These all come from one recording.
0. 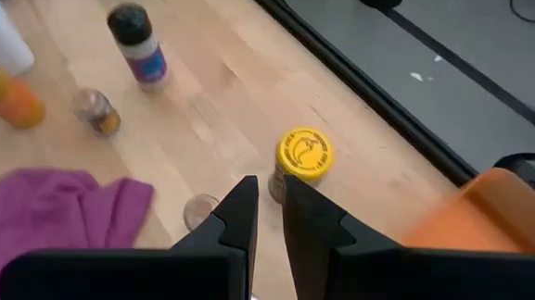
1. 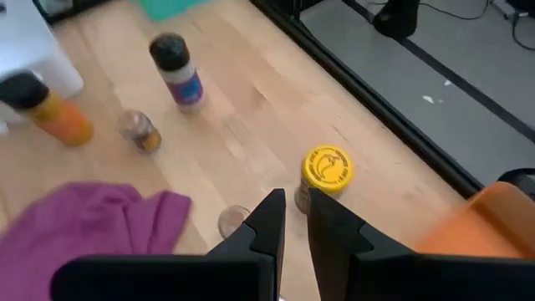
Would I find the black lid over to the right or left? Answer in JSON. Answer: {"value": "left"}
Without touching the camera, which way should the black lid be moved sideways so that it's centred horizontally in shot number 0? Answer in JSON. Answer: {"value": "right"}
